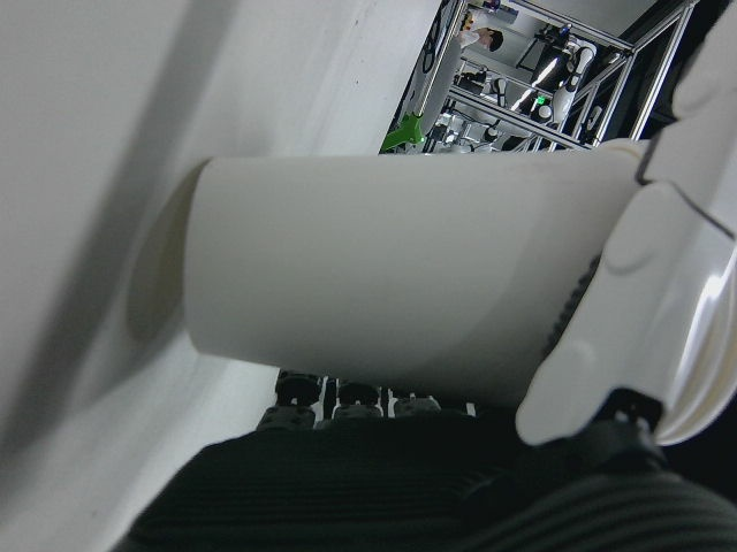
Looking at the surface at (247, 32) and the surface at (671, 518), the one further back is the surface at (247, 32).
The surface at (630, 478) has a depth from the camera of 7.0 cm.
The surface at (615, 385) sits 7.7 cm from the camera.
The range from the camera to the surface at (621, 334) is 7.8 cm.
